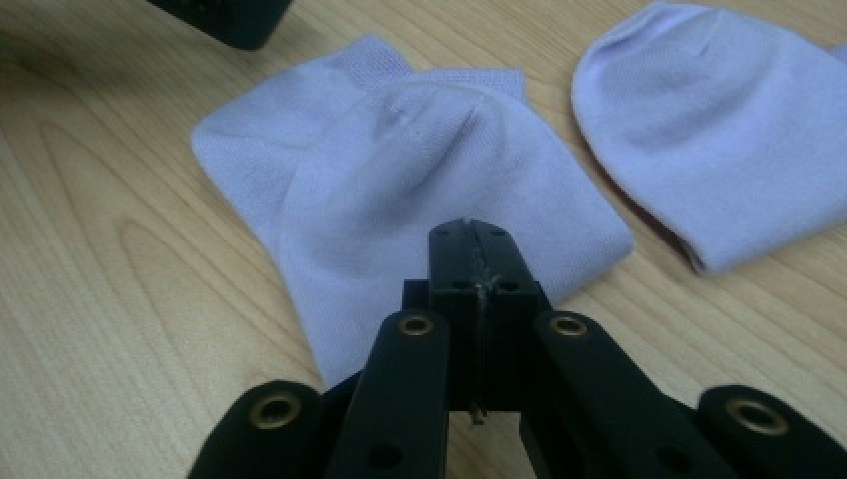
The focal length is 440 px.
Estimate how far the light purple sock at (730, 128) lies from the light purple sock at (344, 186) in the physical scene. 114 mm
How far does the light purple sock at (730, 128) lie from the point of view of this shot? 128 mm
